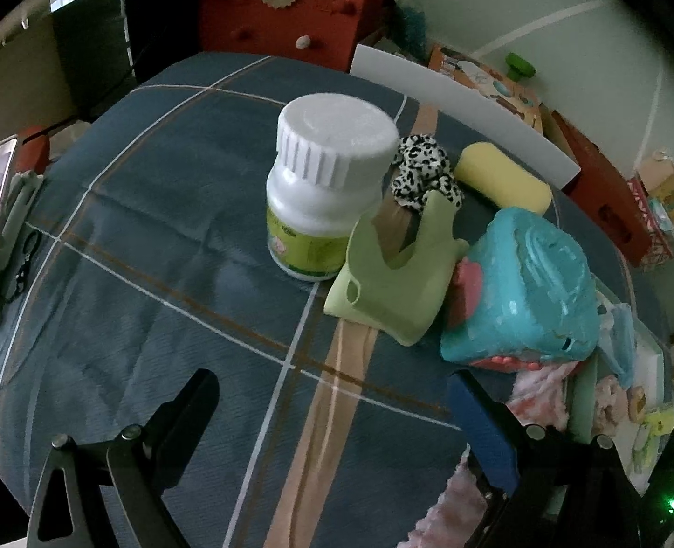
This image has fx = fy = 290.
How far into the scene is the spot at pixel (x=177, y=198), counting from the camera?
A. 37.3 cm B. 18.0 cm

B. 18.0 cm

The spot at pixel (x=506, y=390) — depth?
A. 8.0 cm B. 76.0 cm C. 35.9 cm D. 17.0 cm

D. 17.0 cm

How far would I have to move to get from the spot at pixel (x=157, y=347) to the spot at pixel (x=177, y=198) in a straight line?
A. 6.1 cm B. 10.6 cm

B. 10.6 cm

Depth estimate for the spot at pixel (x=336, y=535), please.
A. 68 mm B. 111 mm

B. 111 mm

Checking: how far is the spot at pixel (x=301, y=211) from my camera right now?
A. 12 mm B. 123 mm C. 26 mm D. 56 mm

B. 123 mm

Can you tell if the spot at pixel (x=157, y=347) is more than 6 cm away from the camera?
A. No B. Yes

B. Yes

